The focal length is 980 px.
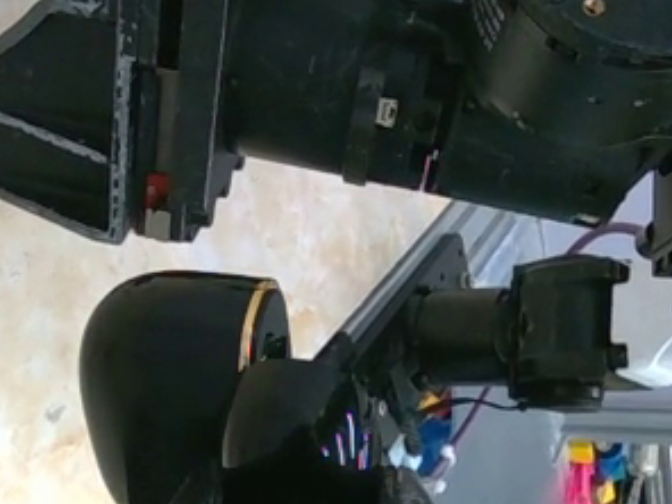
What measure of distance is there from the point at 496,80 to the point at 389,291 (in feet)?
1.357

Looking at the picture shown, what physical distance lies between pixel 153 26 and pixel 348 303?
34.7cm

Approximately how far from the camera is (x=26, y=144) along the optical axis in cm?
27.8

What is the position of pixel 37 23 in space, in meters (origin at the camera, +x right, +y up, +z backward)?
(-0.076, 0.058, -0.255)

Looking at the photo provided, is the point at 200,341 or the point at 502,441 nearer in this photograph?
the point at 200,341

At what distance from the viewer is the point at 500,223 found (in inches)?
32.51

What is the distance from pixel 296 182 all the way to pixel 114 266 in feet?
0.506

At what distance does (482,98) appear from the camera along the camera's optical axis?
8.64 inches

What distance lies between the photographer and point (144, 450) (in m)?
0.144

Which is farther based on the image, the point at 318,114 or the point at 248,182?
the point at 248,182

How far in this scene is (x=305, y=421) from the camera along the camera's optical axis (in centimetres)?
12.6

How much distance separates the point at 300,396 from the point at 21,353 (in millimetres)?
239

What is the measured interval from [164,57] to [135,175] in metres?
0.034

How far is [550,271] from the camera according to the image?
56.4cm

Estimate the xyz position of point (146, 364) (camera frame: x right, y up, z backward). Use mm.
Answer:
(-28, -16, -142)

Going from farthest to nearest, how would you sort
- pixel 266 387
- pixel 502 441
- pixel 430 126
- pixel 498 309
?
pixel 502 441 → pixel 498 309 → pixel 430 126 → pixel 266 387

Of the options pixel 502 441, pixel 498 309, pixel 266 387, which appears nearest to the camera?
pixel 266 387

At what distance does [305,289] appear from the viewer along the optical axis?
52.6cm

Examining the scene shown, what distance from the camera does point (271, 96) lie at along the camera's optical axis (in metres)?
0.251

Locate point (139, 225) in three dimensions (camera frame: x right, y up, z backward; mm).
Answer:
(-54, 7, -270)

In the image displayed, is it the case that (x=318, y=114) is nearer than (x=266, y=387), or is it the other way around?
(x=266, y=387)

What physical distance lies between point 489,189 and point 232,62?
0.073 m

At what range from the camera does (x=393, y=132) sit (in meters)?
0.250
